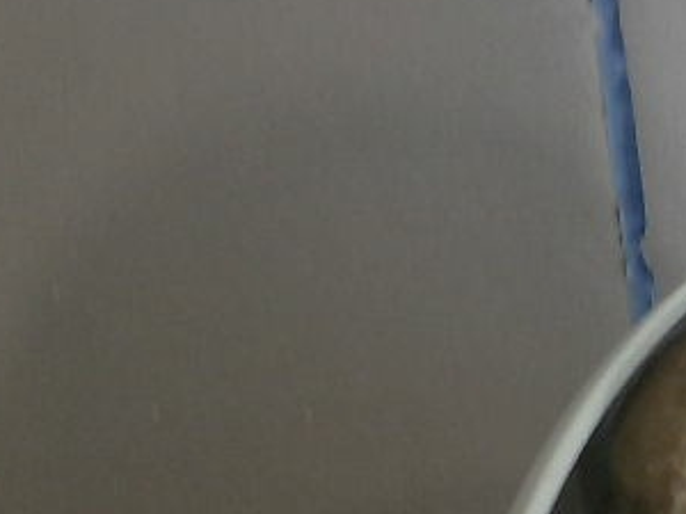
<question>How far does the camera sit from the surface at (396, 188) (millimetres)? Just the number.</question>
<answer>253</answer>
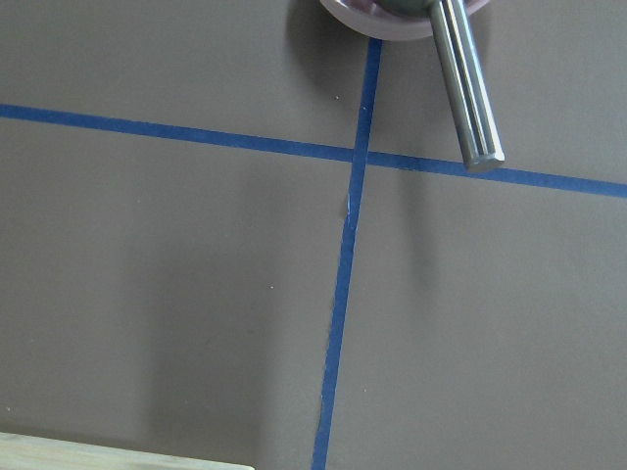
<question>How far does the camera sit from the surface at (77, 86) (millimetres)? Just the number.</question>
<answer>339</answer>
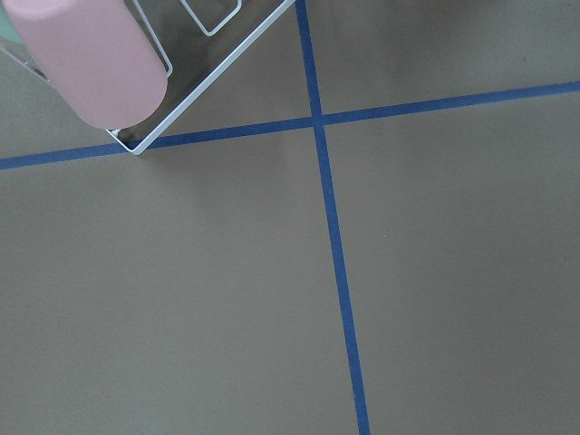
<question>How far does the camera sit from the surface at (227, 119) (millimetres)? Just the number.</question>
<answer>395</answer>
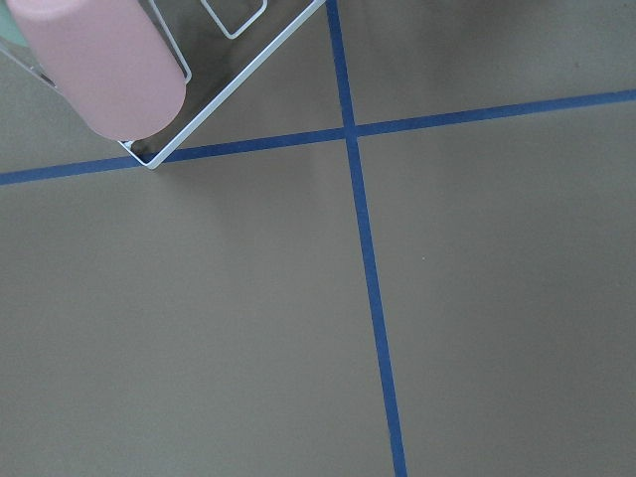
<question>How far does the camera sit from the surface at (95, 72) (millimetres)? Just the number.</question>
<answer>270</answer>
